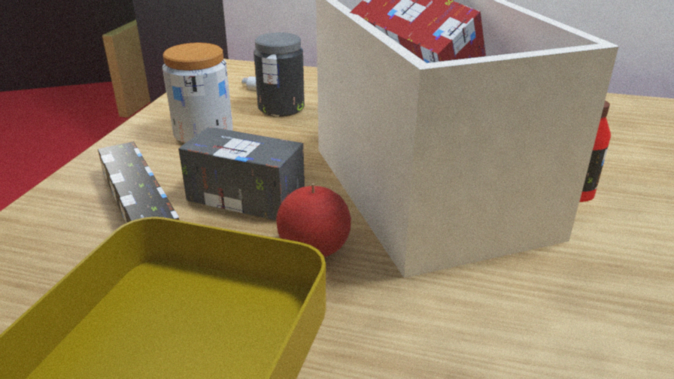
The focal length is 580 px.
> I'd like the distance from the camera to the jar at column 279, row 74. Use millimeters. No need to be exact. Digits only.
891
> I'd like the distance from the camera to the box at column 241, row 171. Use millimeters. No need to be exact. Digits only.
659
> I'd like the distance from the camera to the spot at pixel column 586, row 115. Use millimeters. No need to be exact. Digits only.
558
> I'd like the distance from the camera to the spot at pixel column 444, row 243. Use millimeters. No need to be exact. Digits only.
582
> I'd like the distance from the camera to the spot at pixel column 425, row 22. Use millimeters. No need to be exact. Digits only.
588
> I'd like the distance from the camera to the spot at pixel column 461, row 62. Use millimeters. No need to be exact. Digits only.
489
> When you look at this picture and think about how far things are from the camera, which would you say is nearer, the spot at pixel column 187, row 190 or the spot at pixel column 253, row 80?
spot at pixel column 187, row 190
